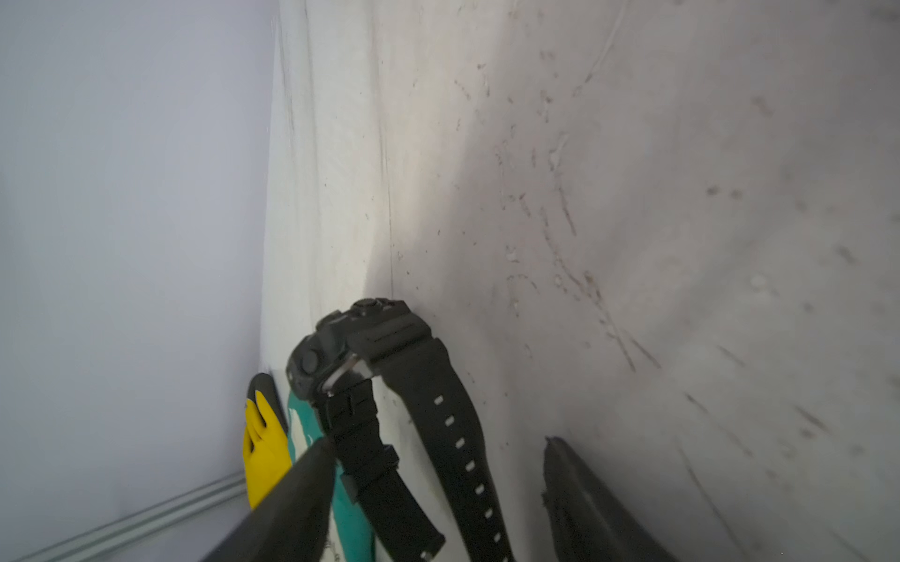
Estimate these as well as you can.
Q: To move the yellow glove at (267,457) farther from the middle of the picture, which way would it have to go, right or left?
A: left
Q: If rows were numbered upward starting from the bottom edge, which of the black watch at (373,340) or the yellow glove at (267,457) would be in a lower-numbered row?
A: the yellow glove
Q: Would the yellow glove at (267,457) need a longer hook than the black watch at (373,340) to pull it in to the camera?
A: yes
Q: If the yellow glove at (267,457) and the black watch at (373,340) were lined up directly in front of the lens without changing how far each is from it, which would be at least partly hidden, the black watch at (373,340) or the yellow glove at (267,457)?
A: the yellow glove
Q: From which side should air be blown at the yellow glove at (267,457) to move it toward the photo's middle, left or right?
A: left
